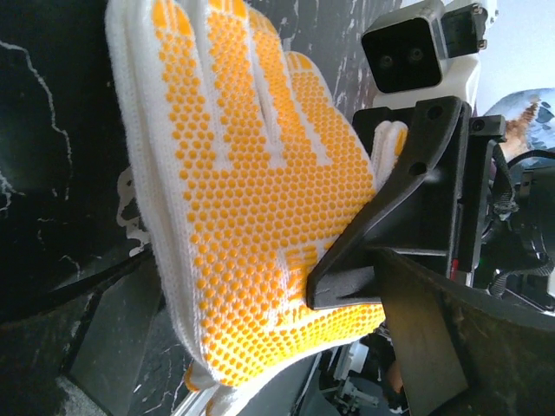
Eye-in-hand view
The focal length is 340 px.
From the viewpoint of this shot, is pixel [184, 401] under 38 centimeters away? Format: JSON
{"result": true}
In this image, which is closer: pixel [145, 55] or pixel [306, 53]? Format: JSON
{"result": "pixel [145, 55]"}
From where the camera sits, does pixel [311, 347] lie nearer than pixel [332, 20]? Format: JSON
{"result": true}
